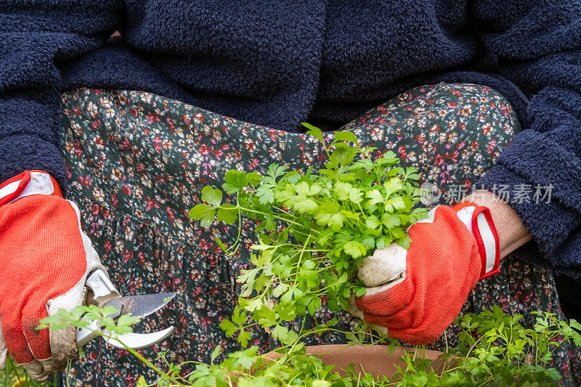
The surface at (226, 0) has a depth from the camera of 848mm.
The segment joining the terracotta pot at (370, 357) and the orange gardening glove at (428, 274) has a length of 136mm.
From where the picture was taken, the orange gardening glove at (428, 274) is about 669mm away.
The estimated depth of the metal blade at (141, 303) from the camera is 677mm.
